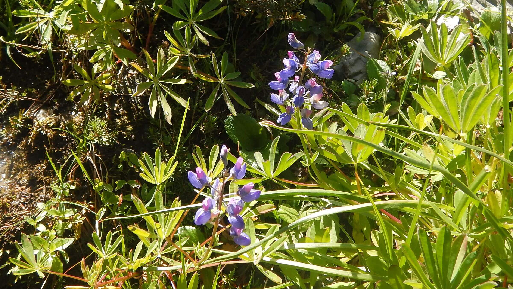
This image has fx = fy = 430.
Compute the depth of the palmate lupine leaf at <159, 83> in camera coordinates. Give it in metres. Leave out the unit. 0.296
Need depth of the purple lupine flower at <235, 213> from the camera. Give it in metres. Leave out the unit. 0.207
Distance of the surface at <239, 121> from the lens in metres? Leave out the unit. 0.314
